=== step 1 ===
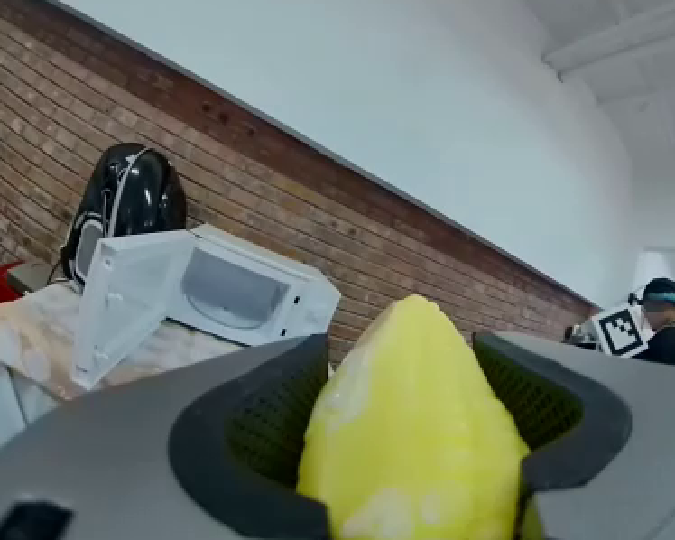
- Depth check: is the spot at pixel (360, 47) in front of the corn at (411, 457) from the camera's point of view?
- No
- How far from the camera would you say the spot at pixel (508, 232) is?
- ~48.0 in
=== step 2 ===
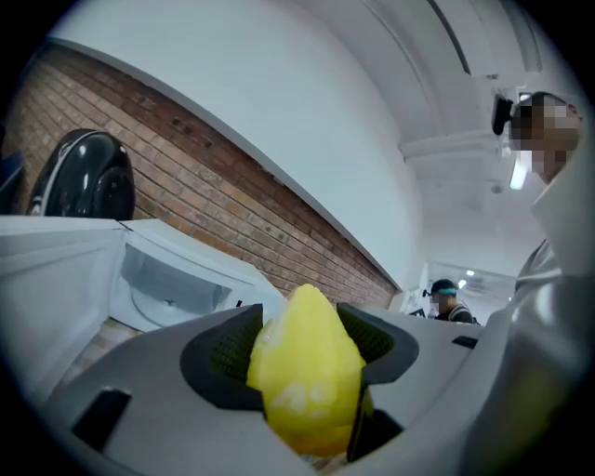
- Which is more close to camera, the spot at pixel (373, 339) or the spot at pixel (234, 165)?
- The spot at pixel (373, 339)
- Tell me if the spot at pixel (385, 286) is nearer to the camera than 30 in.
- No
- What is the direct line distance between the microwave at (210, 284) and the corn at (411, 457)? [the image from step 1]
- ~39.2 in
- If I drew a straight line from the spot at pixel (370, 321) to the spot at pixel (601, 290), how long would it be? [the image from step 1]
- ~84.1 in
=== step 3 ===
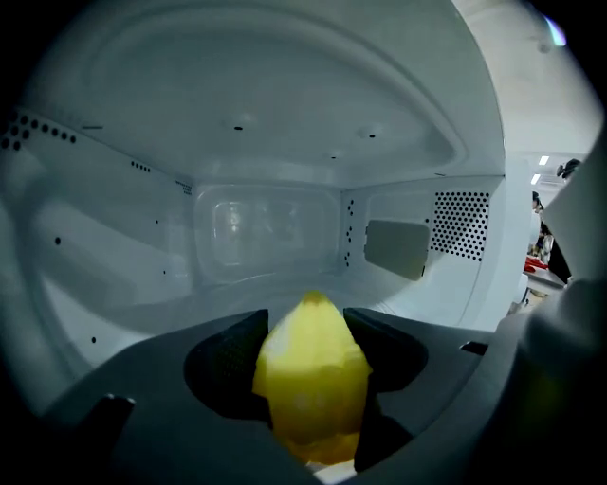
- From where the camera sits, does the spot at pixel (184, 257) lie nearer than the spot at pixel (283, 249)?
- Yes
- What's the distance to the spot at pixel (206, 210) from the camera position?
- ~7.9 in
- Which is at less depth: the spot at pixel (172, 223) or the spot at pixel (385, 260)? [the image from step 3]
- The spot at pixel (172, 223)
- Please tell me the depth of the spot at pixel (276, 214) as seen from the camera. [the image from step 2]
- ~27.7 in
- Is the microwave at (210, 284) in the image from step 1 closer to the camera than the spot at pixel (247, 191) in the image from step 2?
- No
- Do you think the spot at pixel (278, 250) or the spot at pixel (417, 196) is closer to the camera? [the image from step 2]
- The spot at pixel (278, 250)
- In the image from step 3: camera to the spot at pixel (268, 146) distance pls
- ~5.1 in
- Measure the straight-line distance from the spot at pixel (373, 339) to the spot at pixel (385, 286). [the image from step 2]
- ~84.3 in
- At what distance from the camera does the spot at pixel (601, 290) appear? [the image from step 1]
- ~67.7 in
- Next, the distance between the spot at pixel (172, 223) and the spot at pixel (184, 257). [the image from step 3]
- ~2.1 in
